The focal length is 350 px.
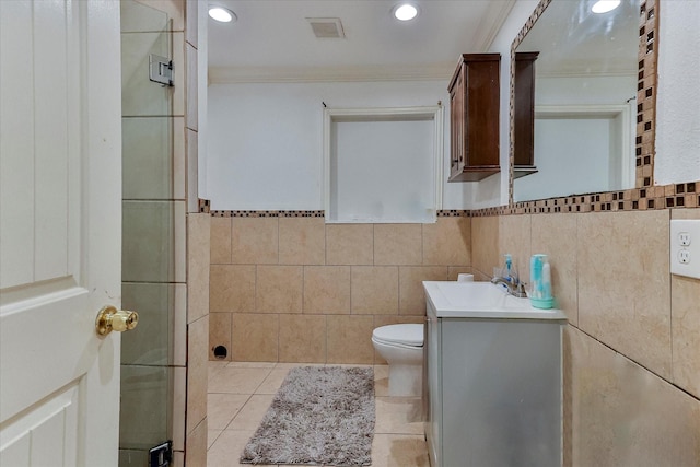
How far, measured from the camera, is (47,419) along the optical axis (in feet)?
2.12

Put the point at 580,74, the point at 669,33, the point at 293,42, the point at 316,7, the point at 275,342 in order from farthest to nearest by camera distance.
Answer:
1. the point at 275,342
2. the point at 293,42
3. the point at 316,7
4. the point at 580,74
5. the point at 669,33

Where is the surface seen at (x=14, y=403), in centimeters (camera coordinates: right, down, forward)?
(-55, 28, 58)

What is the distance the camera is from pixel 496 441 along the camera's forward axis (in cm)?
128

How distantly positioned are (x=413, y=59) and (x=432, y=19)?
52 cm

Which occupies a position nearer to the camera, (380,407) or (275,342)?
(380,407)

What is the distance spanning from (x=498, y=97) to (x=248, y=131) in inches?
77.3

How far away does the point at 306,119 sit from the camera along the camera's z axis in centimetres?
295

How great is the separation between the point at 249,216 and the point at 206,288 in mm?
1615

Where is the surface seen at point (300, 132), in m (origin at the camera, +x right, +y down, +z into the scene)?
(-0.42, -0.84, 2.96)

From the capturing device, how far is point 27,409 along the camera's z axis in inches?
23.8

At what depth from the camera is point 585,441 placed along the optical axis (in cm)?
114

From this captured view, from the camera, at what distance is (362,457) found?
1.75 meters

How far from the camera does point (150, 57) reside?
1.25 metres

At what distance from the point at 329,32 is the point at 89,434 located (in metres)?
2.43

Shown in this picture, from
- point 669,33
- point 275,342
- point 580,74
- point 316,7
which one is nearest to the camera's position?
point 669,33

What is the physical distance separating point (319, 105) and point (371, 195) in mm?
859

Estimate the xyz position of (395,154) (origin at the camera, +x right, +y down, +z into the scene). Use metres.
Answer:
(0.39, -0.67, 3.01)

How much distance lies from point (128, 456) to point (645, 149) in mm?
1847

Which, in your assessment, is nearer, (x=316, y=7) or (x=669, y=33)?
(x=669, y=33)

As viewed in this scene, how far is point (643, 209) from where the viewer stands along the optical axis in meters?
0.89

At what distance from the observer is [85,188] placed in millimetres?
723

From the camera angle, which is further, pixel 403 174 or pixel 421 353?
pixel 403 174
